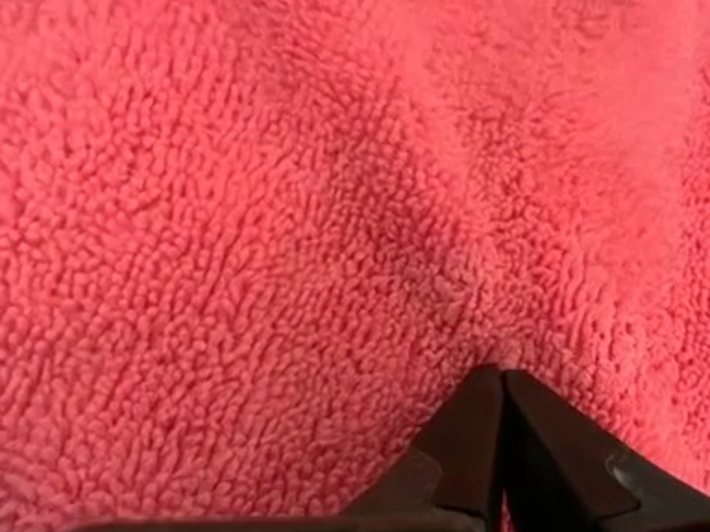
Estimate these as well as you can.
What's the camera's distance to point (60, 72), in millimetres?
around 93 mm
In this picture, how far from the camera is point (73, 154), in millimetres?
around 92 mm
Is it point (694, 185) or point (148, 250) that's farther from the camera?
point (694, 185)
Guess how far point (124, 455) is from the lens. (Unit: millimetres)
around 87 mm
